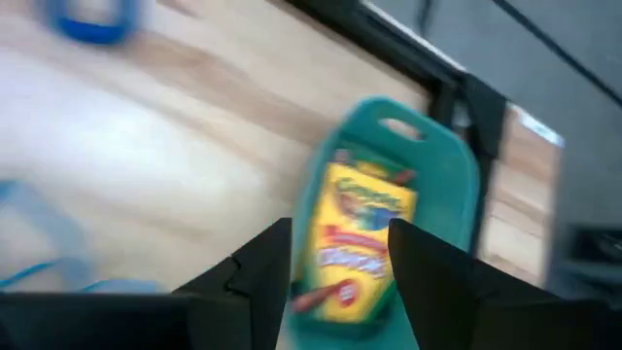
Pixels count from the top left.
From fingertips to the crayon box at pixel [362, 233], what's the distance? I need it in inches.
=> 4 inches
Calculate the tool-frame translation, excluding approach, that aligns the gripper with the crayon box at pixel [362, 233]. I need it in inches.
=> right 1 inch and down 2 inches
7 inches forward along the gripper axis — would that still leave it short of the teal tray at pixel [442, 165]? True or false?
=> false
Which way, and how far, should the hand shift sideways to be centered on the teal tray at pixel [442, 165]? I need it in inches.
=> right 3 inches
